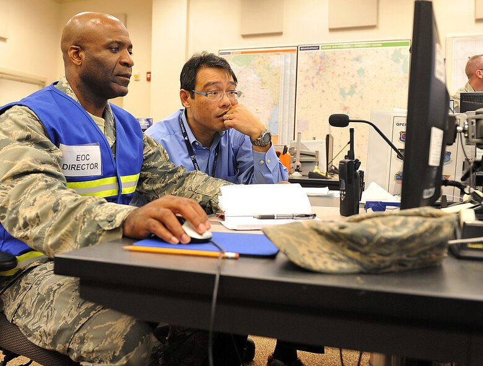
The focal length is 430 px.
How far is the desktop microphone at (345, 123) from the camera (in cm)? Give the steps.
Edges: (328, 118), (402, 154)
Actual span across the line of sight ≈ 29.1 cm
Apparent span = √((402 − 328)² + (154 − 118)²) = 82 px
Depth = focal length × actual span / apparent span = 430 × 29.1 / 82 = 152.6 cm
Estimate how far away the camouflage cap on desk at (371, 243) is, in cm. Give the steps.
Edges: (268, 238), (457, 218)
Actual span across the line of sight ≈ 23.6 cm
Apparent span = √((457 − 268)² + (238 − 218)²) = 190 px
Depth = focal length × actual span / apparent span = 430 × 23.6 / 190 = 53.4 cm
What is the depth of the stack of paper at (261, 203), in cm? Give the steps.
Edges: (221, 208), (310, 205)
Actual span across the line of sight ≈ 23.5 cm
Apparent span = √((310 − 221)² + (208 − 205)²) = 89 px
Depth = focal length × actual span / apparent span = 430 × 23.5 / 89 = 113.5 cm
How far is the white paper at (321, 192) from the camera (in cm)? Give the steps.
Edges: (303, 190), (339, 192)
Actual span across the line of sight ≈ 16.5 cm
Apparent span = √((339 − 303)² + (192 − 190)²) = 36 px
Depth = focal length × actual span / apparent span = 430 × 16.5 / 36 = 197.1 cm
